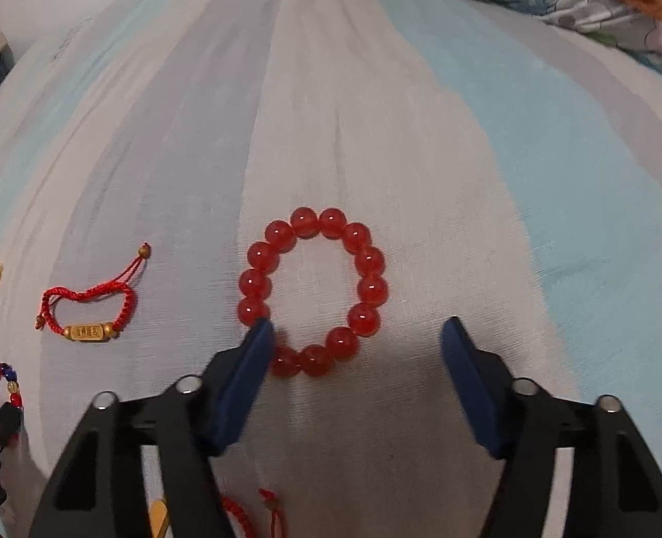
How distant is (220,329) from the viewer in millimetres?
134

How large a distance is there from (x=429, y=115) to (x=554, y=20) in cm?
42.9

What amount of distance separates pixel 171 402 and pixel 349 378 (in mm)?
72

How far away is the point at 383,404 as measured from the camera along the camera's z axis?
0.377 feet

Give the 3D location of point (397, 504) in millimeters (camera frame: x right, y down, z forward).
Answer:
(23, 94, 96)

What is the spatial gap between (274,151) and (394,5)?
334mm

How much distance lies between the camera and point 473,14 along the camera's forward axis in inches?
11.68

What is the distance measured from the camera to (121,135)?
0.710 feet

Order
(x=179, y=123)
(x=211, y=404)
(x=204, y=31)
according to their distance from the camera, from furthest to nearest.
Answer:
(x=204, y=31) > (x=179, y=123) > (x=211, y=404)

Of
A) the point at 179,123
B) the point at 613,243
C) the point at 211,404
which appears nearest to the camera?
the point at 211,404

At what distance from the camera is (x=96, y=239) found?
0.536 feet

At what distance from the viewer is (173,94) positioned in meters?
0.235

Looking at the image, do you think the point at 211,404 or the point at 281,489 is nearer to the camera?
the point at 211,404

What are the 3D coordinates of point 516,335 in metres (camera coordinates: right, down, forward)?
(0.080, 0.031, 0.119)

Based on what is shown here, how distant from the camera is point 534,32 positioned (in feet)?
0.894

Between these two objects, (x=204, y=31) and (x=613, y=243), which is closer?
(x=613, y=243)

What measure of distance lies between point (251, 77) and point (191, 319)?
21.0 centimetres

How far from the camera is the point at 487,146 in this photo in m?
0.166

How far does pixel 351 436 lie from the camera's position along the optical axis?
11.1 centimetres

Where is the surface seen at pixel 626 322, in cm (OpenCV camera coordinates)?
(15.2, 3.3, 10.8)

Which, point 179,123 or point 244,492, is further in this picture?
point 179,123

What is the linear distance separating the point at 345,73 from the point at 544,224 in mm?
188

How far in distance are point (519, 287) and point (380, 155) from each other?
10.5cm
